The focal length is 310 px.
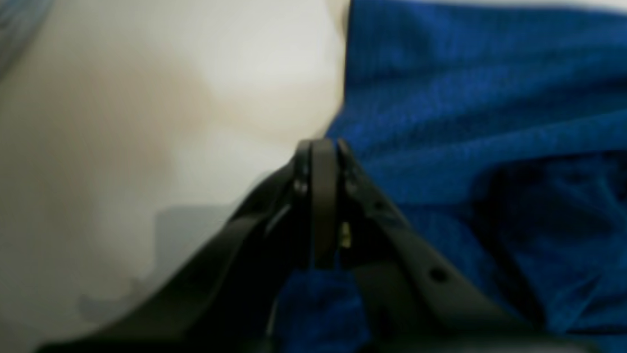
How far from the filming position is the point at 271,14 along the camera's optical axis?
0.562ft

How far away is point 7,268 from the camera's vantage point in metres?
0.21

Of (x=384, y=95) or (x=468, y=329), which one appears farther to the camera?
(x=384, y=95)

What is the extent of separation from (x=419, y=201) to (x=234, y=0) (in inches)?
5.95

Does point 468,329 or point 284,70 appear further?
point 284,70

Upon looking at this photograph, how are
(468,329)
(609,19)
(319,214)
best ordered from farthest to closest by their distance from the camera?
(609,19) → (319,214) → (468,329)

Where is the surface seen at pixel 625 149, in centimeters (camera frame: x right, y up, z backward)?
(16.1, 1.4, -15.1)

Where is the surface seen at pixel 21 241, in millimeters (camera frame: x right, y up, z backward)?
(-197, -44, -207)

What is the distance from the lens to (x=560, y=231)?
15.1 cm

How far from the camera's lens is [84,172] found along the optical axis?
0.644ft

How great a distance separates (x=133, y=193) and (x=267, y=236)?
15.1 centimetres

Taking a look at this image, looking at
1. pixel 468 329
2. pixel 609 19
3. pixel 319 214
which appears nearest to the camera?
pixel 468 329

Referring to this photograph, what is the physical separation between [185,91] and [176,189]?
0.193 ft

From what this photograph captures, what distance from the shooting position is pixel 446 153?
14.8 cm

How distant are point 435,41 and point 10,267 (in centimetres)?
30.6

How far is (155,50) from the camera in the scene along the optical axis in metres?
0.18

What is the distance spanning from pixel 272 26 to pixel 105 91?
0.11 m

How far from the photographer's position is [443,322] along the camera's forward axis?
51mm

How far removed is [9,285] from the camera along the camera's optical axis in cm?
21.1

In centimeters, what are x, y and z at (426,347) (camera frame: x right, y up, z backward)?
(1.5, -2.2, -3.9)

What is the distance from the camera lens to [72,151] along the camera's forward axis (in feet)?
0.65

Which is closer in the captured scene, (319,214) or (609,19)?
(319,214)
